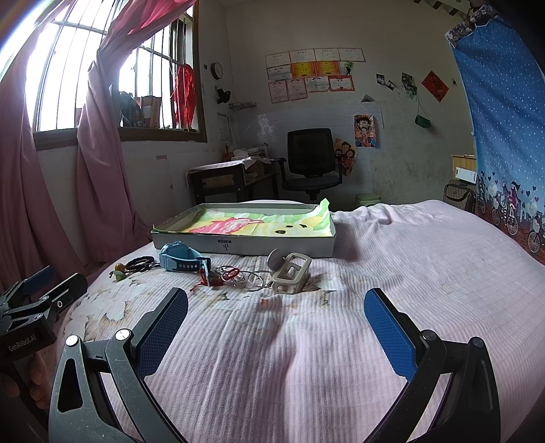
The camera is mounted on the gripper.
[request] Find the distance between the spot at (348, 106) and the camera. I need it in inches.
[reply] 74.0 inches
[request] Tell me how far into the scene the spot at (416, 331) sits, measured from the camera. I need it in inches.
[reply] 2.5 inches
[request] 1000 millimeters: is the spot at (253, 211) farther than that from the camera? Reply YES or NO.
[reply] NO
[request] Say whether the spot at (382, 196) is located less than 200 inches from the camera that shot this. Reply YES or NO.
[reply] YES
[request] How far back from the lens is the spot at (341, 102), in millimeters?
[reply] 1881 millimeters
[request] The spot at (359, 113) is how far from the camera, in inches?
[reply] 74.1 inches
